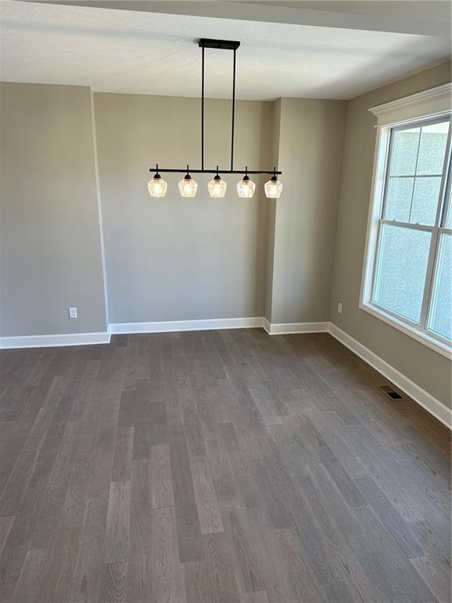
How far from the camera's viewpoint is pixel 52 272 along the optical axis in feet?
13.6

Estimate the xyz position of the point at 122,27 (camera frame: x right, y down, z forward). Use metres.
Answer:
(-0.59, -1.56, 2.24)

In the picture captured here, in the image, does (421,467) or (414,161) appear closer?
(421,467)

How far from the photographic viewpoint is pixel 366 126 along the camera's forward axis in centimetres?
389

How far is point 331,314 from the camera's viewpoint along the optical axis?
189 inches

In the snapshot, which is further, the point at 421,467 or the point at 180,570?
the point at 421,467

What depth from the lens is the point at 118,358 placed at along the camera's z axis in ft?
13.2

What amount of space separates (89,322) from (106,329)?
7.6 inches

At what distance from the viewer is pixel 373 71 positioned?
122 inches

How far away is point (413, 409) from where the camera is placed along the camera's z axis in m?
3.15

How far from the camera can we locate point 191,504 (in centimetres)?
218

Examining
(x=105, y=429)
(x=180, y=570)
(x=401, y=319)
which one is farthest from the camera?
(x=401, y=319)

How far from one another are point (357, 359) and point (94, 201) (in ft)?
10.4

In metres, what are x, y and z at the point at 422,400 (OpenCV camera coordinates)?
(1.60, 0.80, 3.19)

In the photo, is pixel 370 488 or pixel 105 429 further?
pixel 105 429

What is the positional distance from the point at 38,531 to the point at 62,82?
3641 mm

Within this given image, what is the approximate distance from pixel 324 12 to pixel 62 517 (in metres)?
2.70

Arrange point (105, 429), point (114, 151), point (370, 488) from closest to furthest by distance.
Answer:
point (370, 488) < point (105, 429) < point (114, 151)

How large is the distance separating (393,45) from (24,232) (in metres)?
3.58

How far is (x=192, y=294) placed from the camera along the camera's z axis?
15.5 feet

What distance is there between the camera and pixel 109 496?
223cm

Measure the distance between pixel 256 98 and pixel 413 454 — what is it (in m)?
3.67

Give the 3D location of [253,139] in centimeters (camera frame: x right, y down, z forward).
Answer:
(30, -182, 441)
